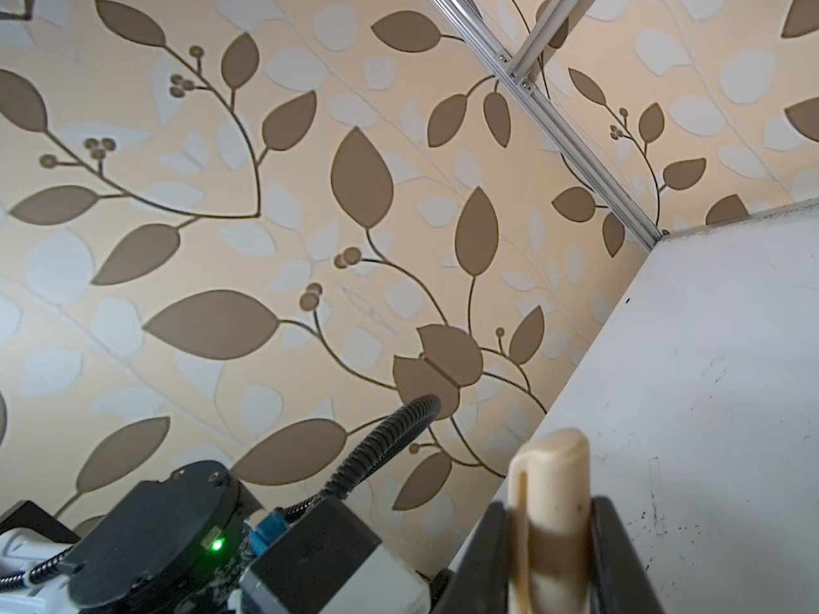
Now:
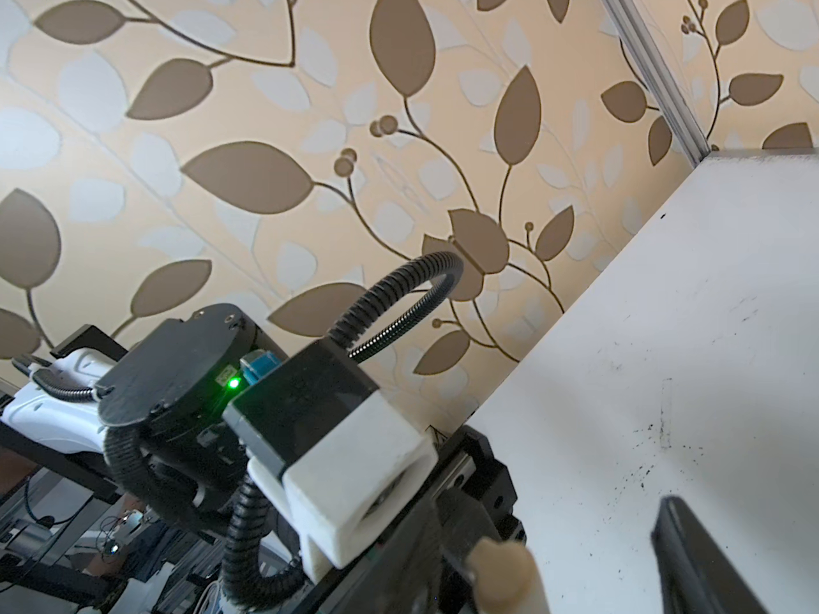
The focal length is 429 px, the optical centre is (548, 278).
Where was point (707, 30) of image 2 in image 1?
[632, 133]
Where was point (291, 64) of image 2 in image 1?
[256, 214]
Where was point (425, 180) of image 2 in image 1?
[391, 302]
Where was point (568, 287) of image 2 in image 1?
[547, 387]
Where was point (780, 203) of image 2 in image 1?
[729, 267]
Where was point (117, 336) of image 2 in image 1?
[61, 514]
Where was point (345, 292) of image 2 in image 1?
[315, 430]
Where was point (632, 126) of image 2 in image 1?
[586, 225]
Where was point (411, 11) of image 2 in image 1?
[368, 155]
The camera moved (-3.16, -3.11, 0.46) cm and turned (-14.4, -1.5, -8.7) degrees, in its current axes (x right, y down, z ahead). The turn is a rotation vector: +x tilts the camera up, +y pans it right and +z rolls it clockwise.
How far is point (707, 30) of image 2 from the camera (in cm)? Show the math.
In image 1: (632, 133)
Lens distortion: small, but non-square pixels can throw off triangulation
Depth: about 66.3 cm
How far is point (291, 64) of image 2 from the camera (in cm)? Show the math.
In image 1: (256, 214)
Lens distortion: small, but non-square pixels can throw off triangulation
Depth: about 60.4 cm
